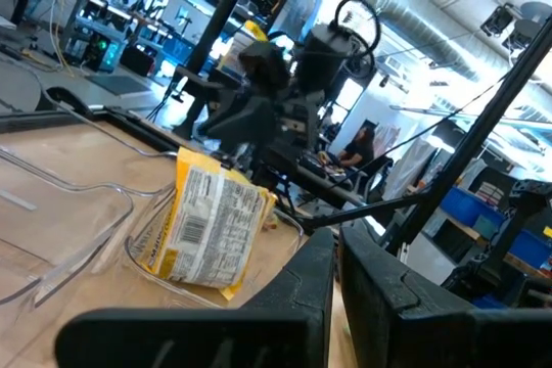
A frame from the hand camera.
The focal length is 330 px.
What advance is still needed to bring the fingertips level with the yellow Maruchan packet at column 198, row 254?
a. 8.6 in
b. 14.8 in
a.
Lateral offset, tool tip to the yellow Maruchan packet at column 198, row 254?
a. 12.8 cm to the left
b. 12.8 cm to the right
a.
